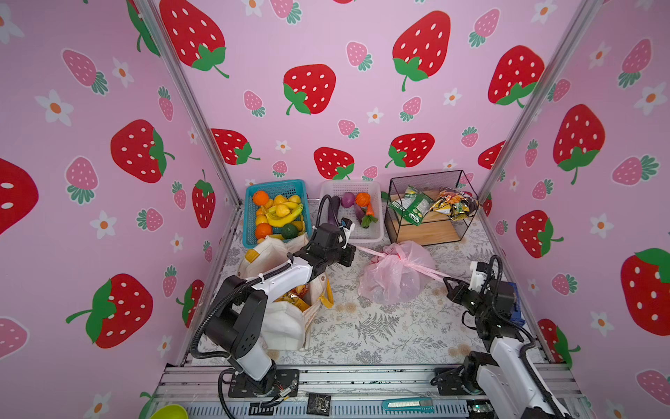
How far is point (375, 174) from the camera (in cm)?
117.4
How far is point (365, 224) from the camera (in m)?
1.090
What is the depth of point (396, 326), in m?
0.865
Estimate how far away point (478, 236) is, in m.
1.115
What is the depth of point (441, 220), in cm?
95.7
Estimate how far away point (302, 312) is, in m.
0.679
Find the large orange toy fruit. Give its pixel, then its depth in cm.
(263, 229), 106.2 cm
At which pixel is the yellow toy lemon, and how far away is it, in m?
(282, 210), 1.085 m
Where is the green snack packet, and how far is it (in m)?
(414, 205), 0.939 m
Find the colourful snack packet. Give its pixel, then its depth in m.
(458, 204), 0.924 m
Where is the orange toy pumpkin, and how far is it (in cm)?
(363, 198), 116.3 cm
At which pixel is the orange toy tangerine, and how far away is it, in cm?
(260, 198), 114.2 cm
